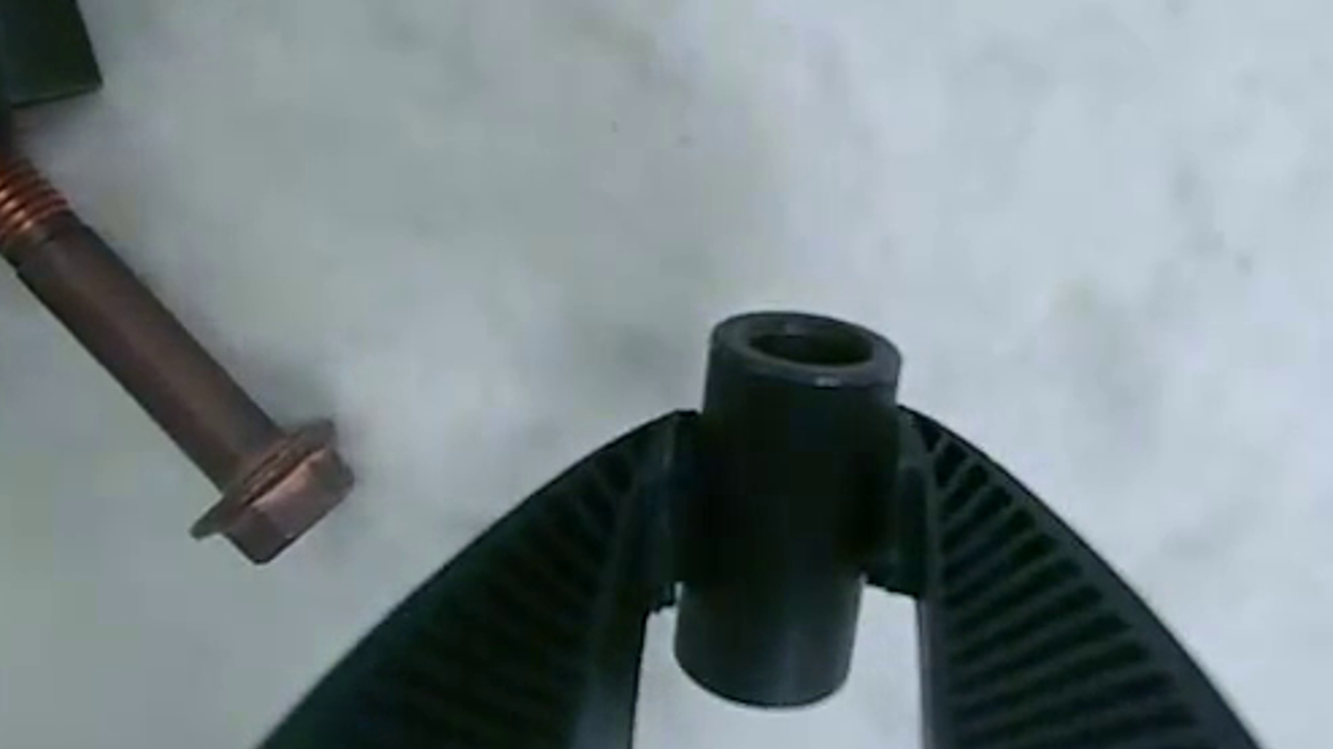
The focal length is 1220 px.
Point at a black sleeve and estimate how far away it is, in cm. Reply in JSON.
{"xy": [790, 552], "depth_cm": 11.7}
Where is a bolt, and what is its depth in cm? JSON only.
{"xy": [128, 344], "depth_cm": 13.9}
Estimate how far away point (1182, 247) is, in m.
0.145
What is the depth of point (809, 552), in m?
0.118
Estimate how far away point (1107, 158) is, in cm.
14.2
